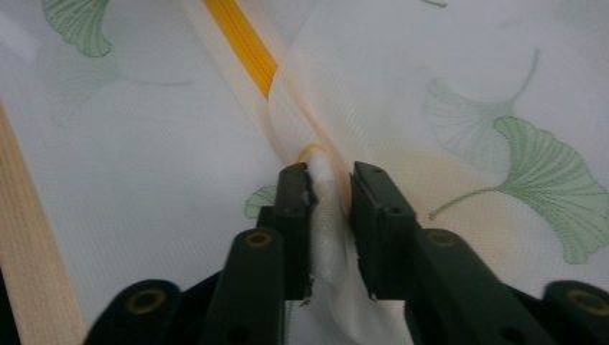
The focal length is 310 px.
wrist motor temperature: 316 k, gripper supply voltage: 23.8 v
Tell me the distance from the viewpoint to the zipper at (246, 49). [centimetres] Answer in JSON.

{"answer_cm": 13.1}

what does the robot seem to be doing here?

it looks like the gripper is pinching a fold of the white leaf-patterned fabric.

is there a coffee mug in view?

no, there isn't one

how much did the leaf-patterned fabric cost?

can't tell from the photo

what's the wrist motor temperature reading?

the wrist motor temperature reads 316 k.

